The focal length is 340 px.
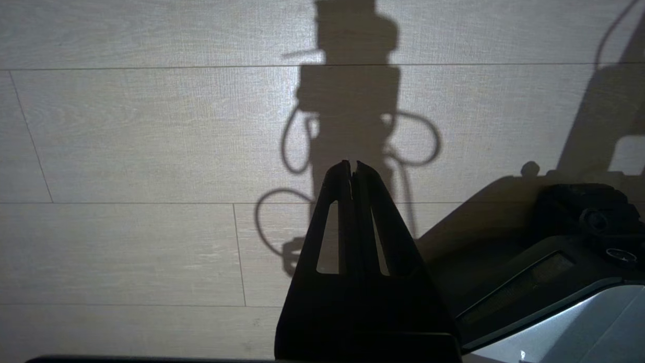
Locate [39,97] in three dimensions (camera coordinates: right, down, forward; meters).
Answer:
(-0.396, -0.117, 0.474)

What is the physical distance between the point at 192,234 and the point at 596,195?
562mm

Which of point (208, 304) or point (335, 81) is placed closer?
point (335, 81)

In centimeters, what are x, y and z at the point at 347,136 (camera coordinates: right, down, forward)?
(3.6, -6.4, 48.1)

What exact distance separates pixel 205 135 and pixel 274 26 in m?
0.176

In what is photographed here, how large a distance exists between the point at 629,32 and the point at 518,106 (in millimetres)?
148

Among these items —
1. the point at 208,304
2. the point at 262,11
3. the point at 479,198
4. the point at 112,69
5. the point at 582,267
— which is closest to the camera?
the point at 582,267

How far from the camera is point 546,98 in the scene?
1.502 ft

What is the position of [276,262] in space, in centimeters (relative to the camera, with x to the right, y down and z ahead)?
(-7.6, 13.3, 55.5)

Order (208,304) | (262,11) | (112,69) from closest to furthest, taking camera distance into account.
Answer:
(262,11)
(112,69)
(208,304)

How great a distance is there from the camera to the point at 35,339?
635 millimetres

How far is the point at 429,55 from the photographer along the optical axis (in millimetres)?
443

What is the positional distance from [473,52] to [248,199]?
14.59 inches

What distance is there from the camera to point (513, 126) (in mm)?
472

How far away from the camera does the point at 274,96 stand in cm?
46.5

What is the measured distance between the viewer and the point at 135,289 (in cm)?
58.3

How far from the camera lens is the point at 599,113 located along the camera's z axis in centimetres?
46.3

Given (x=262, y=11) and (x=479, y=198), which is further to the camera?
(x=479, y=198)

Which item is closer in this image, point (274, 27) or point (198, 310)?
point (274, 27)

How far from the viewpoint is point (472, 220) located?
521 millimetres

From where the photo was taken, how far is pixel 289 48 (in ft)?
1.455

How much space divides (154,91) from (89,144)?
0.442ft

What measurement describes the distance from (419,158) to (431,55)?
13.9 cm
